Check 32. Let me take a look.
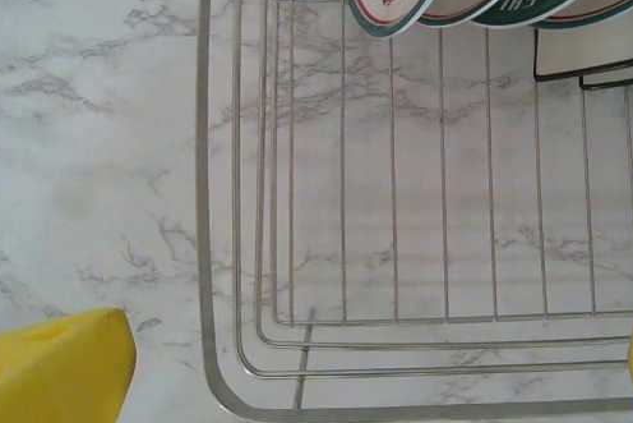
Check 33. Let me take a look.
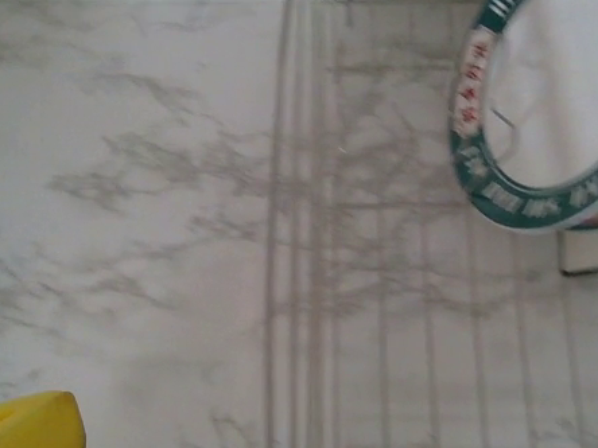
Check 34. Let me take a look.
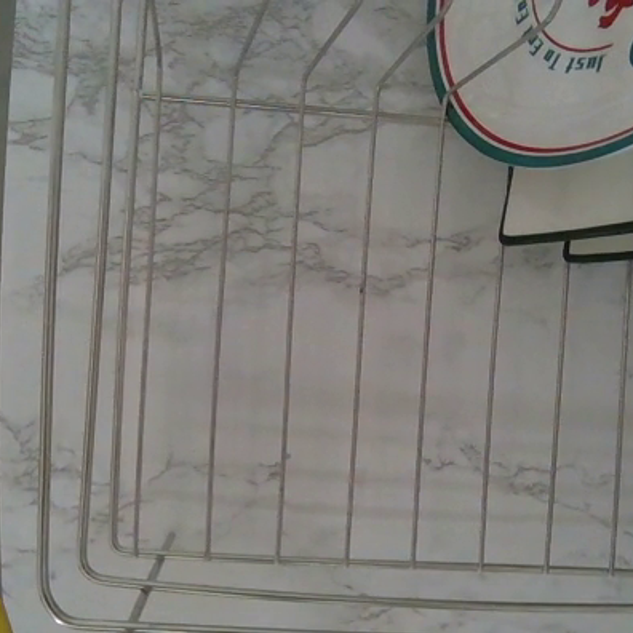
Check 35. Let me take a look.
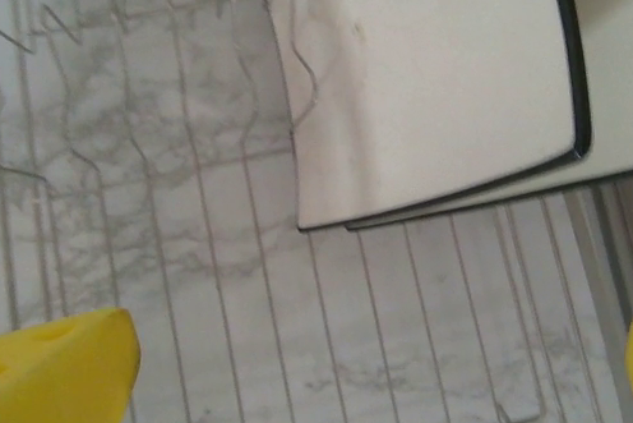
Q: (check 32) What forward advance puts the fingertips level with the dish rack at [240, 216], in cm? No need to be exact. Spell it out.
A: twenty centimetres
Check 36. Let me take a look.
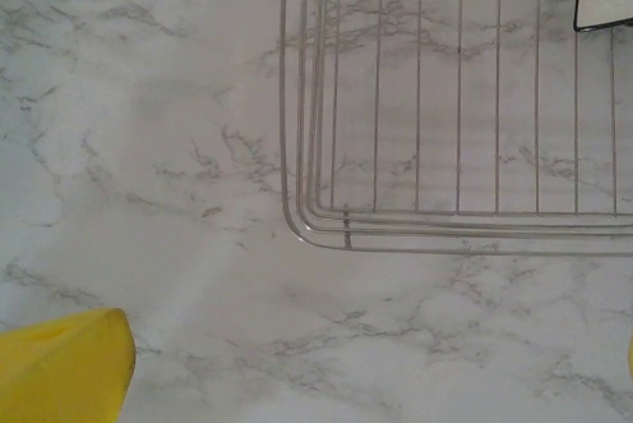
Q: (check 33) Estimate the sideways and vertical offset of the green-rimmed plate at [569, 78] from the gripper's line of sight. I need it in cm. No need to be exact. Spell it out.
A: right thirteen centimetres, up two centimetres
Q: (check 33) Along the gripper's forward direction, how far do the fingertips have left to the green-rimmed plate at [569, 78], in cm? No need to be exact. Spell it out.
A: twenty-five centimetres
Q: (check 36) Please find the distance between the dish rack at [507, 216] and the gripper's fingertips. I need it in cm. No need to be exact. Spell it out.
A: thirty-one centimetres
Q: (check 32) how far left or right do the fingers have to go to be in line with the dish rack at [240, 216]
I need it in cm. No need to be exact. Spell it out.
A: left nine centimetres
